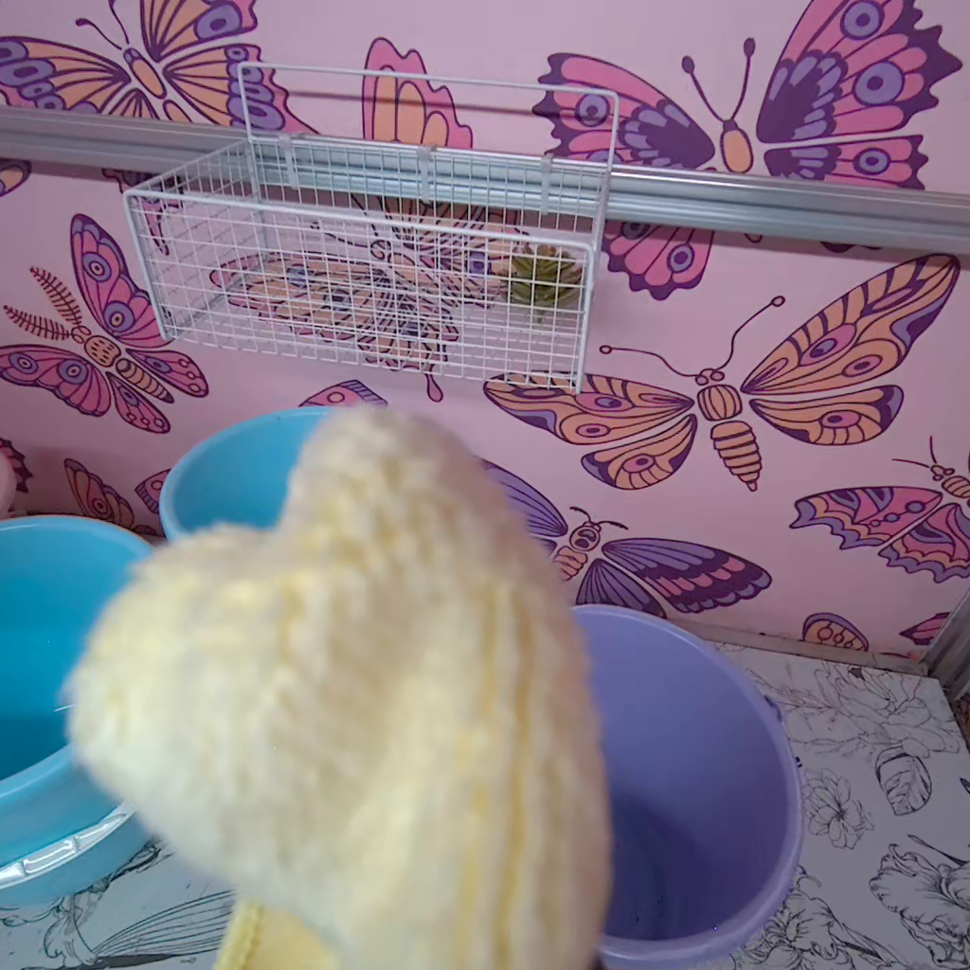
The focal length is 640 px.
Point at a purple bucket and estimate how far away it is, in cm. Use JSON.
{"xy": [695, 744], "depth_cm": 44.5}
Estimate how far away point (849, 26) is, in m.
0.405
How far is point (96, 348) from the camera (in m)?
0.639
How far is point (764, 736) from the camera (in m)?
0.387
